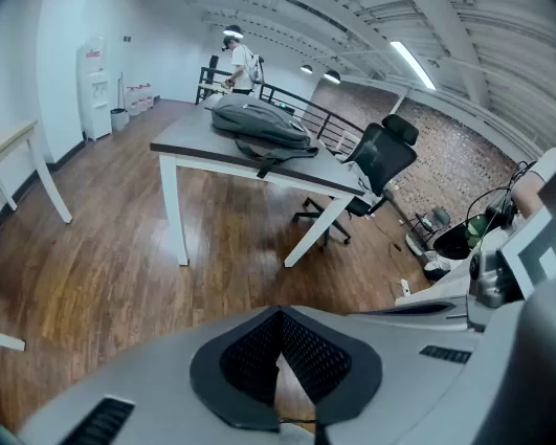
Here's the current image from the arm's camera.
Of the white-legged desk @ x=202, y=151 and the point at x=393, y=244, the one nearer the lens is the white-legged desk @ x=202, y=151.
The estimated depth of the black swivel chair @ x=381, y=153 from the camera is 1.18 metres.
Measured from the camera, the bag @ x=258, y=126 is 0.54 metres away.
